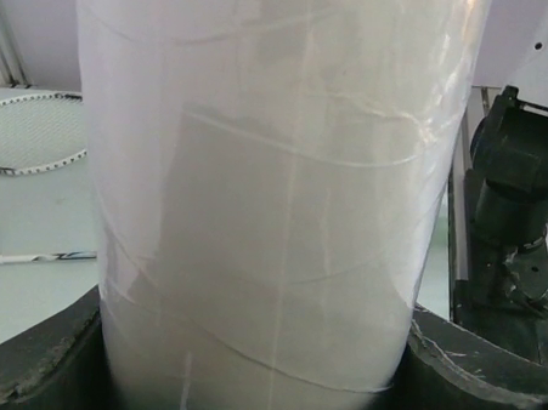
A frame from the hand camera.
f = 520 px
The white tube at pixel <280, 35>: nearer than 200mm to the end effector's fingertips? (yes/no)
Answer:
Yes
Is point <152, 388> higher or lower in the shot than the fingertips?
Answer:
Lower
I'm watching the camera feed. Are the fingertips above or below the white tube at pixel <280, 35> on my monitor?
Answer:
Below
